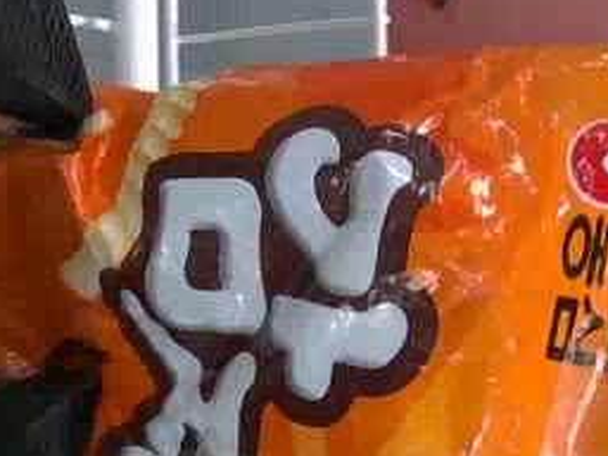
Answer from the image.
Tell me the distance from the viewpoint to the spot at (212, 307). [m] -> Maybe 0.161m.
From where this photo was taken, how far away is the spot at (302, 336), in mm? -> The spot at (302, 336) sits about 153mm away.
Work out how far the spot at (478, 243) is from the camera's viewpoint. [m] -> Looks like 0.146m.
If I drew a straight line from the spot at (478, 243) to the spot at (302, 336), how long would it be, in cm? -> About 3.2cm, straight-line.
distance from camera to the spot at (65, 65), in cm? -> It's about 17.4cm away.
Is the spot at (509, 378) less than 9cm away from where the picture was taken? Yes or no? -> No.
